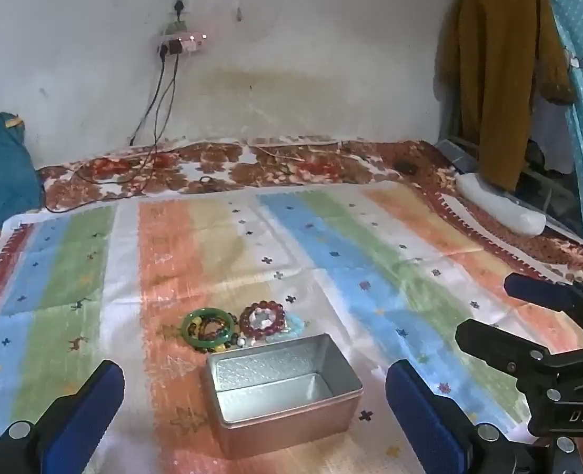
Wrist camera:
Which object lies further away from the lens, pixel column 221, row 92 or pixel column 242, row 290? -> That's pixel column 221, row 92.
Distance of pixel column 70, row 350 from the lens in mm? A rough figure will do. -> Roughly 343 mm from the viewpoint.
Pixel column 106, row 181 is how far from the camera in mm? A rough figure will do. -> Its depth is about 878 mm.
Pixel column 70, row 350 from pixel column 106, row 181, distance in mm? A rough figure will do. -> Just about 687 mm.
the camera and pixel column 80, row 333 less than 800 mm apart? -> yes
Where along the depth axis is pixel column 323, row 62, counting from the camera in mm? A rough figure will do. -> The depth is 1126 mm.
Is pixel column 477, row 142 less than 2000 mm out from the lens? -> yes
